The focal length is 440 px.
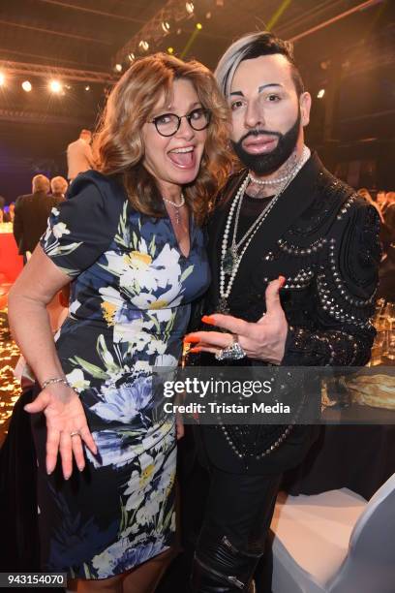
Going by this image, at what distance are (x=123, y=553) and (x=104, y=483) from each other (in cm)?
29

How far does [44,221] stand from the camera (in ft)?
19.4

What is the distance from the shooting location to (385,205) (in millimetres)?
7293

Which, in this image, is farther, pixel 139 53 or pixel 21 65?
pixel 21 65

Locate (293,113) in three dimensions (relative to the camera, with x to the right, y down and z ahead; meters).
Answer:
(0.27, -0.51, 1.24)

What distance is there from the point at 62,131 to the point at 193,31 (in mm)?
9403

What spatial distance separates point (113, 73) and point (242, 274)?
38.7 feet

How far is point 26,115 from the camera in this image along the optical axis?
1572 centimetres

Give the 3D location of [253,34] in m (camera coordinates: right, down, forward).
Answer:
(0.16, -0.74, 1.25)

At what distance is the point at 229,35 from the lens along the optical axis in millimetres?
8953

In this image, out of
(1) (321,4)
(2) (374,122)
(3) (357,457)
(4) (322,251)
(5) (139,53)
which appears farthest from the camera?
(2) (374,122)

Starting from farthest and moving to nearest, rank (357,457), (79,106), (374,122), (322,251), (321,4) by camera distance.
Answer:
1. (79,106)
2. (374,122)
3. (321,4)
4. (357,457)
5. (322,251)

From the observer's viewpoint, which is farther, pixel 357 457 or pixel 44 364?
pixel 357 457

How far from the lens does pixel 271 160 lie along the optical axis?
1.24 metres

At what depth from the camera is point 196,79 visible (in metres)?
1.29

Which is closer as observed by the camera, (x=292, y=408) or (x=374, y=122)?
(x=292, y=408)

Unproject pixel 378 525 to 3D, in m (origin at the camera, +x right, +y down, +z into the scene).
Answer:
(0.45, 0.57, 1.10)

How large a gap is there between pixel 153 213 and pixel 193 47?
30.1 feet

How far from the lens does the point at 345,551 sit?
1436 millimetres

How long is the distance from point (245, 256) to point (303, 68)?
9.96 meters

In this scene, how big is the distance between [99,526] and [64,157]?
56.1 ft

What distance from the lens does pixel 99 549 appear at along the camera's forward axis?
134cm

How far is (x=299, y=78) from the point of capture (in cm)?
129
